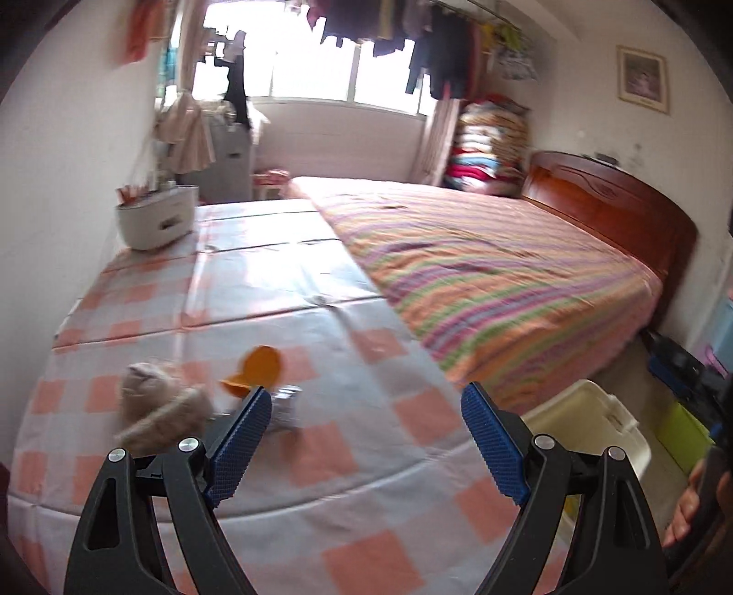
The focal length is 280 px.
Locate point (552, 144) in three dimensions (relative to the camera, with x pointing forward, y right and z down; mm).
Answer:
(1797, 1684, -1508)

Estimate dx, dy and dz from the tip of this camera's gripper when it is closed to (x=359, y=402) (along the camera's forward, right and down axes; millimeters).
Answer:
(131, -6, 54)

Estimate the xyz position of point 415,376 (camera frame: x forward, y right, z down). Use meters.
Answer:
(0.298, 0.053, 0.072)

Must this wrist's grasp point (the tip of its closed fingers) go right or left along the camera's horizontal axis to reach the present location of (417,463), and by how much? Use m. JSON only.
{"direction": "right", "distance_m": 0.043}

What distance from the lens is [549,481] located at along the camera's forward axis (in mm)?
52

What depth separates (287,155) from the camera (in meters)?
2.206

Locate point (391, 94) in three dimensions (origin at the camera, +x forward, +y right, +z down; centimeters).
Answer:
(222.5, 25.0, -218.5)

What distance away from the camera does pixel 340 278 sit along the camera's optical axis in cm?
46.6

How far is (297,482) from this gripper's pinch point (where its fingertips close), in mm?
125

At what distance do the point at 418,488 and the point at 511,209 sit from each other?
173.1 cm

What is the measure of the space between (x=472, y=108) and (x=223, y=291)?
114.20 inches

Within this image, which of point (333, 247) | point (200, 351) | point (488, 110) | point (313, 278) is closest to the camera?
point (200, 351)

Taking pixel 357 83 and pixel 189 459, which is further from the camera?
pixel 357 83

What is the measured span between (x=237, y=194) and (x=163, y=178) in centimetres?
65.5

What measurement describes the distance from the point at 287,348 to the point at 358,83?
2.830 metres

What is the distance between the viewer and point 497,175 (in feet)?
6.952

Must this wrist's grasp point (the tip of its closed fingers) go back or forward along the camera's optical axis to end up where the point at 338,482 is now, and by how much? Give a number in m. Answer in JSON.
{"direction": "forward", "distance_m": 0.060}

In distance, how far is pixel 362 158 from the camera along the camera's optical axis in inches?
98.05

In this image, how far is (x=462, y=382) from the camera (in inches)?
13.11

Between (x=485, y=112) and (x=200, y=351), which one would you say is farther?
(x=485, y=112)

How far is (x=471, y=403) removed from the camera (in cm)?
10.3

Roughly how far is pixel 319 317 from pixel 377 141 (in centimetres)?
267.7

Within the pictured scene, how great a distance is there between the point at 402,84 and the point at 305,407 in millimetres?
3093

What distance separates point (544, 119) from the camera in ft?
5.808

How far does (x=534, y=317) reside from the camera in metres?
0.426

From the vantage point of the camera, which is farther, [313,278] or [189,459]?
[313,278]

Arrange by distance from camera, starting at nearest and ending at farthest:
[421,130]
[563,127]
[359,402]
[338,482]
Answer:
[338,482]
[359,402]
[563,127]
[421,130]
